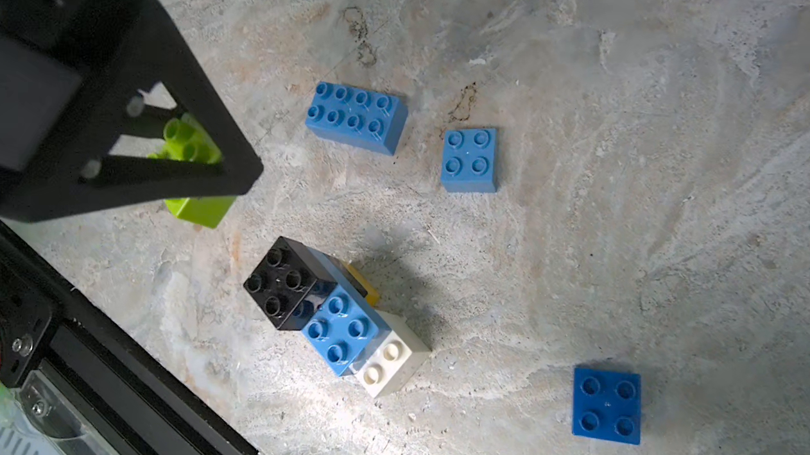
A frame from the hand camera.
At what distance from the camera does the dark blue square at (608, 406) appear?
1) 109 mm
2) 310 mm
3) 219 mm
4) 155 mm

3)

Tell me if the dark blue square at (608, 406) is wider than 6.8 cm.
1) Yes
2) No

2)

